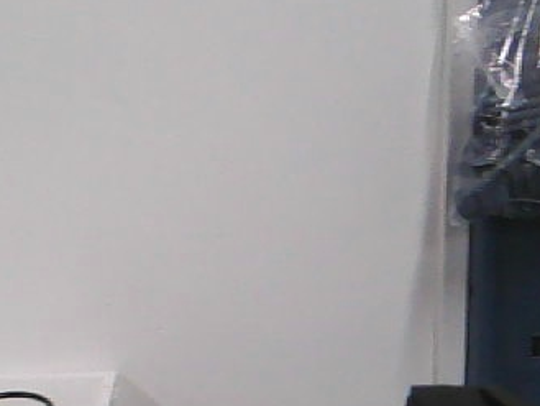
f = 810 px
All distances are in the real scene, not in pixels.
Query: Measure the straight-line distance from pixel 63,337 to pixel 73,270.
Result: roughly 70 mm
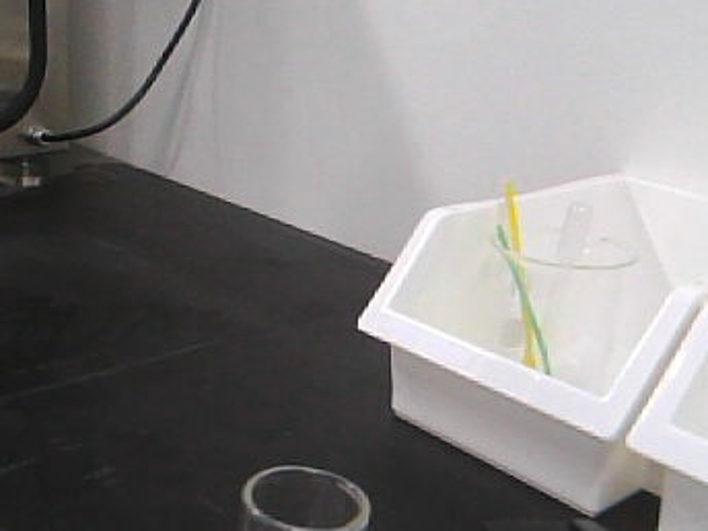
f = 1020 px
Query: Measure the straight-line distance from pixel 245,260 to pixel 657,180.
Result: roughly 317 mm
